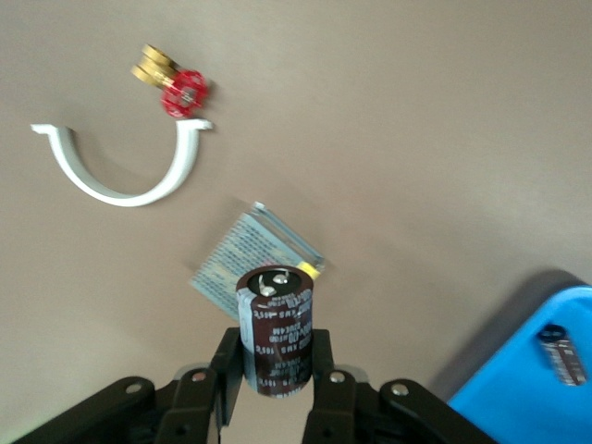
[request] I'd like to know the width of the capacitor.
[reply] The real width of the capacitor is roughly 28 millimetres.
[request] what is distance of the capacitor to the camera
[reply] The camera depth at the capacitor is 132 millimetres.
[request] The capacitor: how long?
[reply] The longest visible dimension of the capacitor is 52 millimetres.
